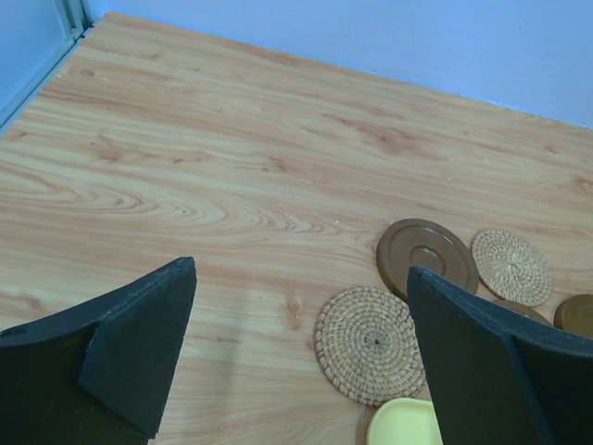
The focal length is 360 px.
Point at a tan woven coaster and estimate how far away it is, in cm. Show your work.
Position in the image: (513, 269)
Opposite edges: (471, 247), (551, 287)
Apparent size = √((551 − 471)² + (287 − 247)²) = 89 px
Actual size ≈ 9.9 cm
Distance from the camera = focal length × actual size / apparent size = 360 × 9.9 / 89 = 40.0 cm
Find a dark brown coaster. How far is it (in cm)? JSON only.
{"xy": [410, 243], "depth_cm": 38.9}
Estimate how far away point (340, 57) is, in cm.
56.5
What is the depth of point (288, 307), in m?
0.328
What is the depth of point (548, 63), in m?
0.544
